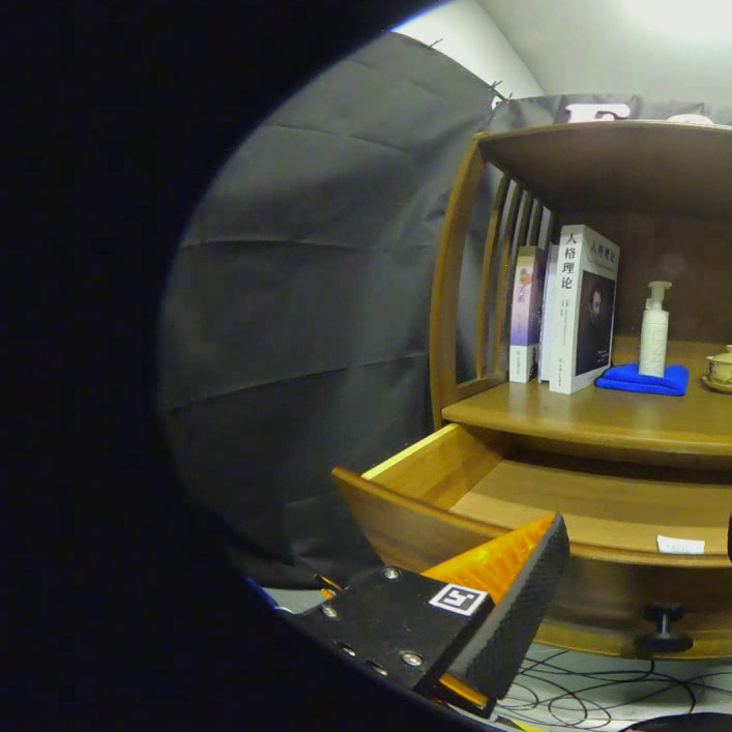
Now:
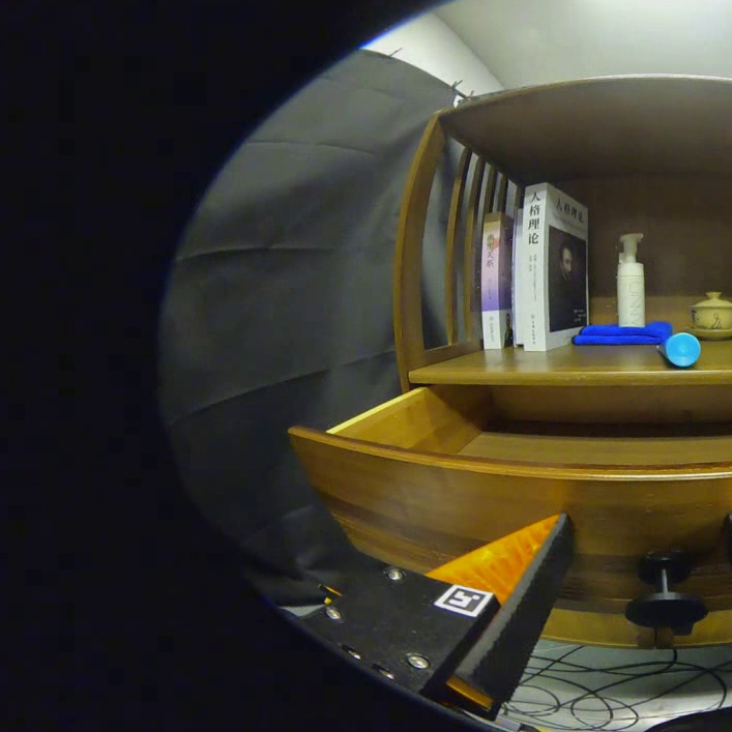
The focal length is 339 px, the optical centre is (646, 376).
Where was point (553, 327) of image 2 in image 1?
[578, 370]
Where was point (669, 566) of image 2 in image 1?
[668, 613]
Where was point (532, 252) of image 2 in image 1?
[565, 296]
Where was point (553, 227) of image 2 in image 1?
[586, 271]
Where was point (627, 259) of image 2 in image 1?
[654, 306]
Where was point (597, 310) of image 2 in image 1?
[620, 348]
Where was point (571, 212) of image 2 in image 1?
[603, 253]
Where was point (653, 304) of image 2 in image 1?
[674, 349]
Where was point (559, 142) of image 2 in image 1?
[599, 178]
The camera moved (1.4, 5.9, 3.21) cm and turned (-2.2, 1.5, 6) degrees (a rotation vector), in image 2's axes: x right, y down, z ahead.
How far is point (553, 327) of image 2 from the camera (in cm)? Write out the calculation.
Match in image 1: (578, 370)
Lens distortion: too large to triangulate
Depth by eye ≈ 45.4 cm
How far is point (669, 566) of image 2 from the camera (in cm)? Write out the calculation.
Match in image 1: (668, 613)
Lens distortion: too large to triangulate
Depth by eye ≈ 13.3 cm
